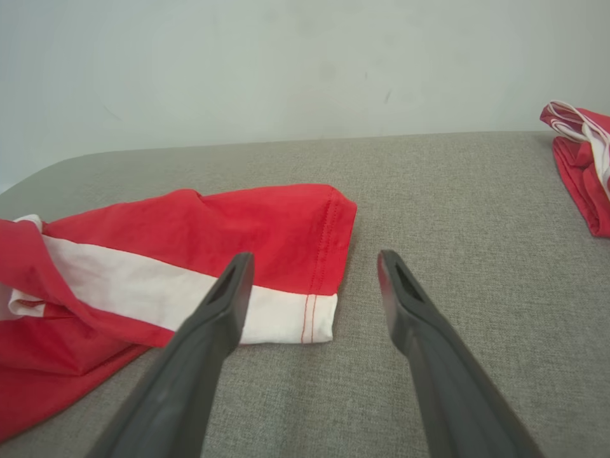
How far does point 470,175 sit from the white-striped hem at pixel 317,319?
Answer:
approximately 18.7cm
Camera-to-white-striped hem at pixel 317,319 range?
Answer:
approximately 17.1cm
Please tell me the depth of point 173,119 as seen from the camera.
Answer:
approximately 61.0cm
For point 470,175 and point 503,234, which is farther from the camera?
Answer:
point 470,175
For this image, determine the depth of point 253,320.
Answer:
approximately 17.8cm
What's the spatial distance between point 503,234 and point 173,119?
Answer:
approximately 60.1cm
